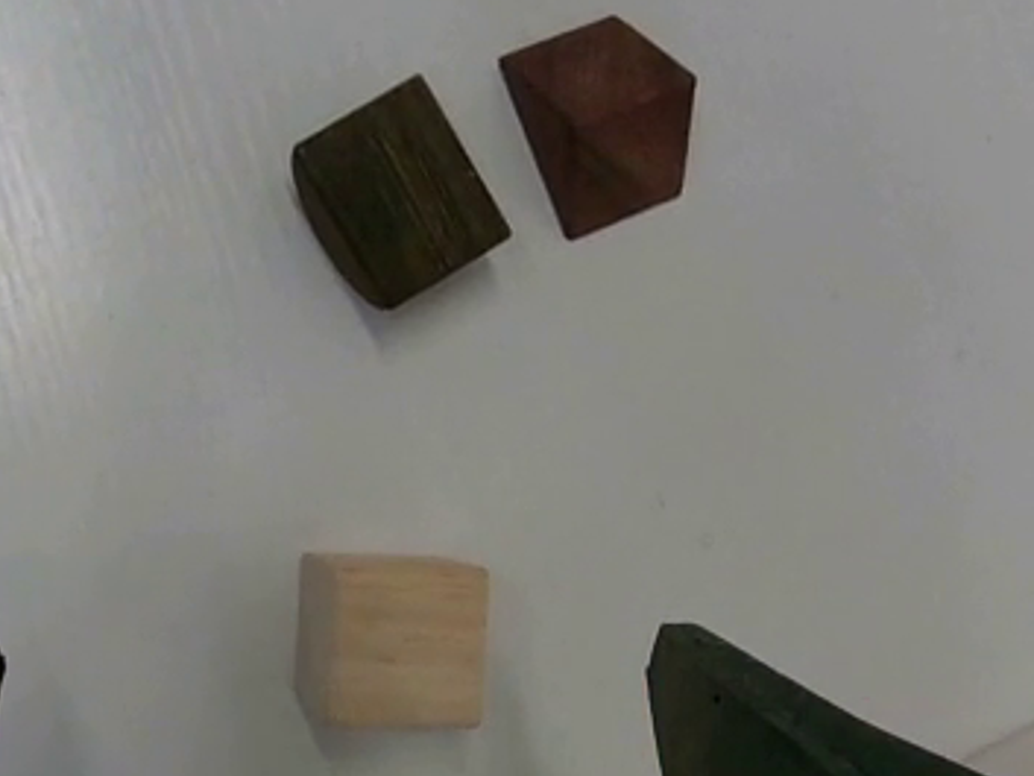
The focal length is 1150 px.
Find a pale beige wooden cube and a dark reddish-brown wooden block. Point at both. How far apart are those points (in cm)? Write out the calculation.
Pale beige wooden cube: pixel (391, 628), depth ~ 20.7 cm
Dark reddish-brown wooden block: pixel (399, 203), depth ~ 21.7 cm
Gap across the image ~ 7.9 cm
Depth gap = 21.7 - 20.7 = 1.0 cm
Straight-line distance = sqrt(gap across the image**2 + depth gap**2) = sqrt(7.9**2 + 1.0**2) = 8.0 cm
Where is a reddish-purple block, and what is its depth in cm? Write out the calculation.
Position in the image: (601, 98)
Edges: (580, 27), (649, 208)
Span in pixels = sqrt((649 - 580)**2 + (208 - 27)**2) = 194 px
Physical span ~ 4.0 cm
Distance from the camera = focal length * physical span / span in pixels = 1150 * 4.0 / 194 = 23.7 cm
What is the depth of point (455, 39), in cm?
23.6
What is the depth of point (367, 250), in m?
0.217
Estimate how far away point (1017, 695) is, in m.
0.277
